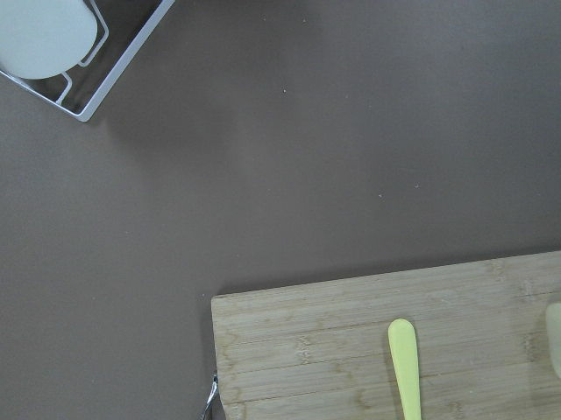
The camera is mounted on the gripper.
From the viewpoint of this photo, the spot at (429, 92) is 39.2 centimeters away.
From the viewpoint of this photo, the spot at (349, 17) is 40.4 centimeters away.
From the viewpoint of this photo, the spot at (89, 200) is 36.3 centimeters away.
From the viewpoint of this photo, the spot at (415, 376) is 32.4 centimeters away.
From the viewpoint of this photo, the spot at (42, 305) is 34.6 centimeters away.
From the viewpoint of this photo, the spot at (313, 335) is 33.2 centimeters away.
